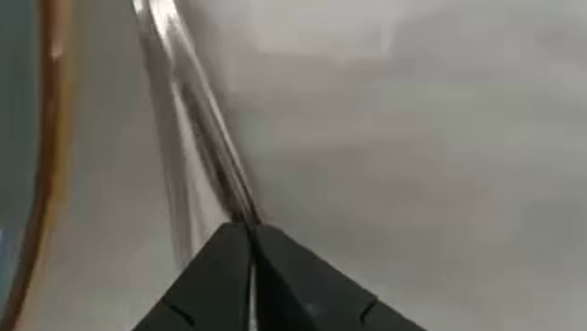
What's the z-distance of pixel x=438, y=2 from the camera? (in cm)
9.3
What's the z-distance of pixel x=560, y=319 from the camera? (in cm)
10.2
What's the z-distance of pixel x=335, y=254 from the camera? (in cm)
11.1
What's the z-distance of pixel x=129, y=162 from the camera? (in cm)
11.4
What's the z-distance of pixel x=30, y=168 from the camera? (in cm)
11.8
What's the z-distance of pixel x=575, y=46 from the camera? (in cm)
9.0
